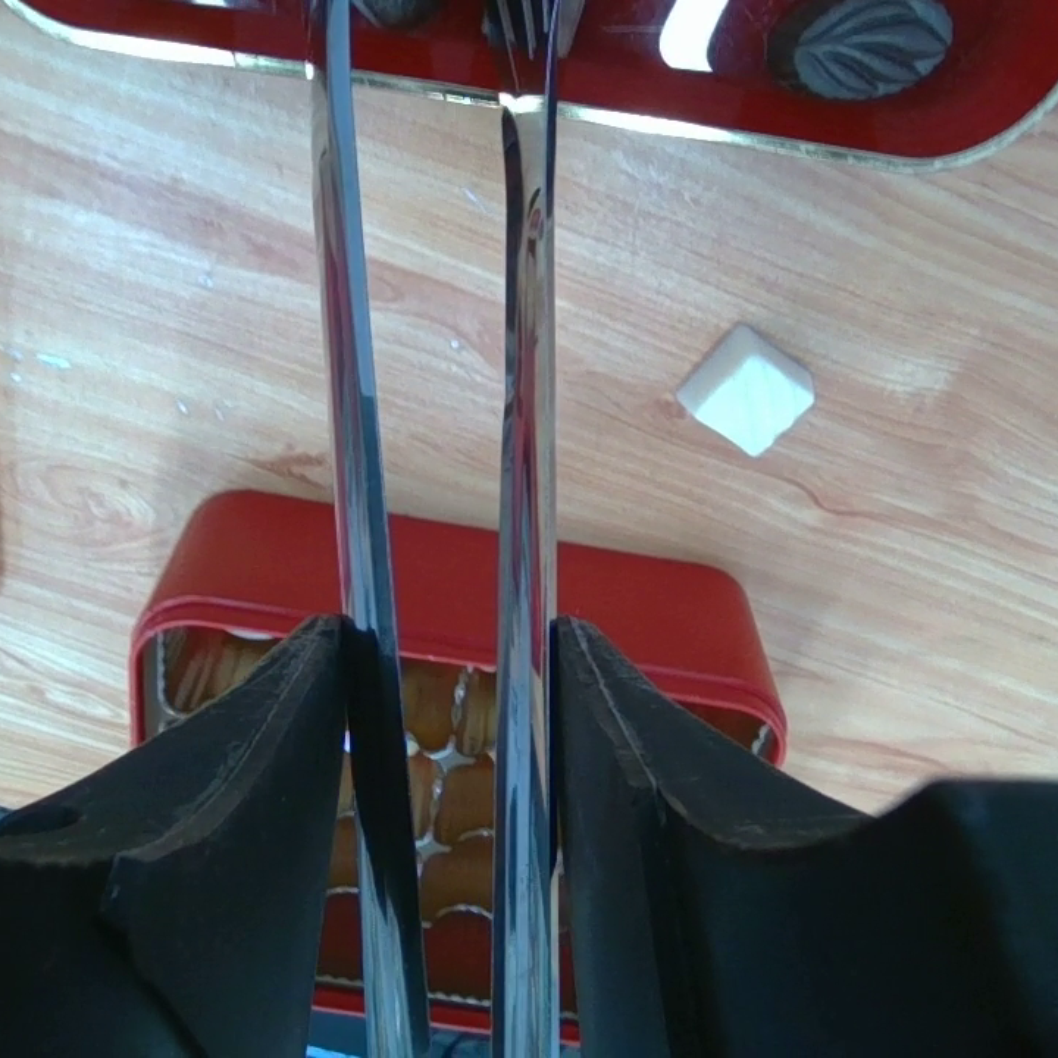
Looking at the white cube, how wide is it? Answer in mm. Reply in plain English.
Side to side, the width of the white cube is about 29 millimetres.

